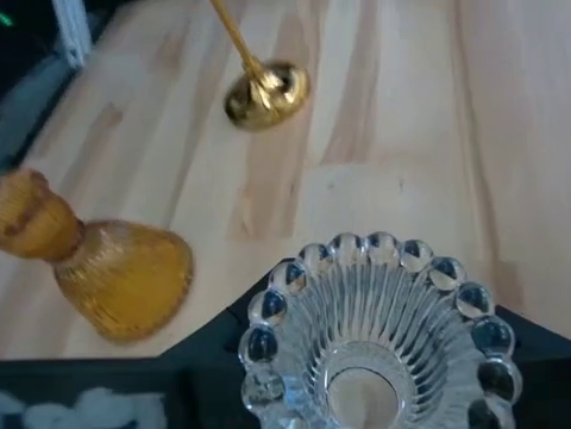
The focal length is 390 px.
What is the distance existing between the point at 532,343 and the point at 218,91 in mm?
302

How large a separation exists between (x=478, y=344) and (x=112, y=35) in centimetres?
50.9

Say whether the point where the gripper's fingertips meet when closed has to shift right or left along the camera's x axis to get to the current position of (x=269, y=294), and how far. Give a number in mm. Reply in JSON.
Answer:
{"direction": "left", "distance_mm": 23}

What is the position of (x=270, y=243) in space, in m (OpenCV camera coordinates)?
(-0.008, 0.016, 0.221)

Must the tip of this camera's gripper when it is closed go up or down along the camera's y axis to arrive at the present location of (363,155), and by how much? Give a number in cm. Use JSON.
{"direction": "up", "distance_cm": 5.3}

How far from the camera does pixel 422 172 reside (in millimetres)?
207

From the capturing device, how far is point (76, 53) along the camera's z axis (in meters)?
0.441

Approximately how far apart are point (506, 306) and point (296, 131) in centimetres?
16.5

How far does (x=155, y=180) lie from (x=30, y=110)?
0.230m

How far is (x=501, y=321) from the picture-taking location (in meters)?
0.065

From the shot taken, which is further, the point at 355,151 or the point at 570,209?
the point at 355,151

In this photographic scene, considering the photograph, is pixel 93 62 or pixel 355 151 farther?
pixel 93 62

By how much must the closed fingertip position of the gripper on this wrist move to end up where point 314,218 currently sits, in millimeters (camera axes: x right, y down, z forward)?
(-3, -16, 110)

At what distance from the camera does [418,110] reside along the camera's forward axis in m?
0.232

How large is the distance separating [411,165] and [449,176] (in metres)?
0.022

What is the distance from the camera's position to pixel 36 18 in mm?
555

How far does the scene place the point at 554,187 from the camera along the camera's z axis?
17.5 centimetres

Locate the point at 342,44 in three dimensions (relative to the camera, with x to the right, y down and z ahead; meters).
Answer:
(0.044, -0.131, 0.294)

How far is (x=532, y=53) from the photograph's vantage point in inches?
8.73

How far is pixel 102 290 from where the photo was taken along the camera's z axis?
0.202 meters

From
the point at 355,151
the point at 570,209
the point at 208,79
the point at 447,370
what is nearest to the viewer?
the point at 447,370

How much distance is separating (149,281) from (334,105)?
0.160 m

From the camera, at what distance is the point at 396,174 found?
0.699 feet

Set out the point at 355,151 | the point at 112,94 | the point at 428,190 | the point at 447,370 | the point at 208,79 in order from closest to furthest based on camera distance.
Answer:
the point at 447,370, the point at 428,190, the point at 355,151, the point at 208,79, the point at 112,94

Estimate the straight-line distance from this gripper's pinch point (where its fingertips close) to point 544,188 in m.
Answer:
0.130

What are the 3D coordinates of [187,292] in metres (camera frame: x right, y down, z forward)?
(-0.055, 0.044, 0.224)

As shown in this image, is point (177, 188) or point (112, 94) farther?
point (112, 94)
